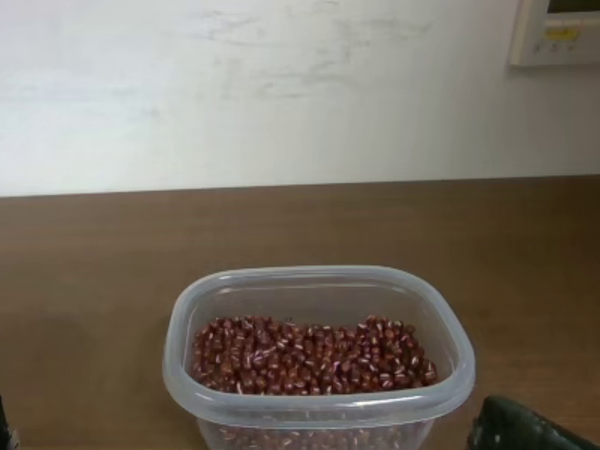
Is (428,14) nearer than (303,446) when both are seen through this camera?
No

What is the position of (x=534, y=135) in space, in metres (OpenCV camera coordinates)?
(0.290, -0.111, 0.646)

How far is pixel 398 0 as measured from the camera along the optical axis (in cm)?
55.4

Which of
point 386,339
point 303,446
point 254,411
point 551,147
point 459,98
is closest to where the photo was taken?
point 254,411

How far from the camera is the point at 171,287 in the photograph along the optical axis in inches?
16.73

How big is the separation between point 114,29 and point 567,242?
1.731ft

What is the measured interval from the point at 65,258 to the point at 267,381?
0.30m

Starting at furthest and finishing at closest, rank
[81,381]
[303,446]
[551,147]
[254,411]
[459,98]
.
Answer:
1. [551,147]
2. [459,98]
3. [81,381]
4. [303,446]
5. [254,411]

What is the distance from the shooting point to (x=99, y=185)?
60.4 cm

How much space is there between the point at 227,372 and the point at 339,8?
1.435ft

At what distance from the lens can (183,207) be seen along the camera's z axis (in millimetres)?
573

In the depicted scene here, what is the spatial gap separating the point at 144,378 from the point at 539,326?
0.30m

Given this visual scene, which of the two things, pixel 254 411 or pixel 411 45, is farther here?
pixel 411 45

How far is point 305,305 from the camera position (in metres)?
0.32

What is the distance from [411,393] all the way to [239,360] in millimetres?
95

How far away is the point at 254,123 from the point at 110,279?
265mm

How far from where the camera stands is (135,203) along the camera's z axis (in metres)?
0.58

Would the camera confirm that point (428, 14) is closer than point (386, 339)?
No

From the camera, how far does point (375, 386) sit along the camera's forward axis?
0.866 feet

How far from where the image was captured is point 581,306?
418mm

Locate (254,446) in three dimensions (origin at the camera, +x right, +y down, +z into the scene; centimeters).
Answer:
(-2.4, 11.6, 25.0)

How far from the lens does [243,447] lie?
252mm

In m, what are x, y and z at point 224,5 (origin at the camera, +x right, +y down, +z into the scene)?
(-0.084, -0.241, 0.532)
